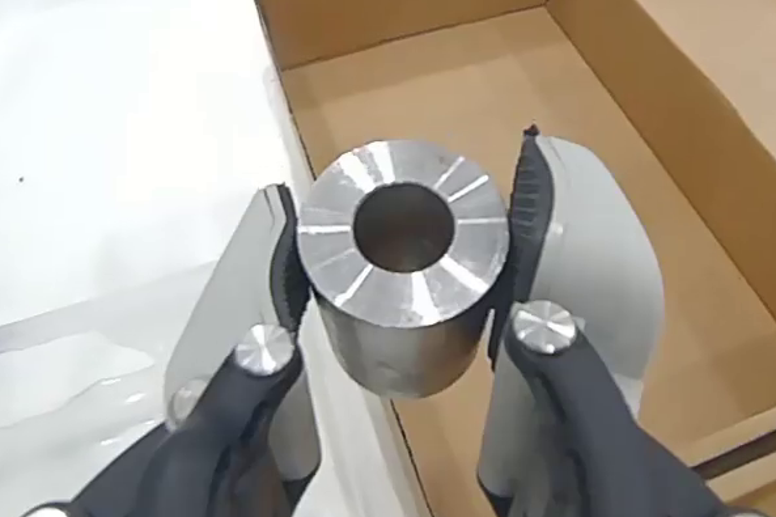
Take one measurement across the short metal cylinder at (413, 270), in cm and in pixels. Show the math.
Physical span: about 3.6 cm
Opposite edges: (298, 235), (491, 295)
Span in the image = sqrt((491 - 298)^2 + (295 - 235)^2) = 202 px
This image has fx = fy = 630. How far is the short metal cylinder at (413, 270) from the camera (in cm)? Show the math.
Distance from the camera = focal length * physical span / span in the image = 630 * 3.6 / 202 = 11.2 cm
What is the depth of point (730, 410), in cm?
28.9
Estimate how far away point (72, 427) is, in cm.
27.9
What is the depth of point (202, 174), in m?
0.376
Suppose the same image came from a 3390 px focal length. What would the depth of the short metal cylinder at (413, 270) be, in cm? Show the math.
Distance from the camera = focal length * physical span / span in the image = 3390 * 3.6 / 202 = 60.4 cm
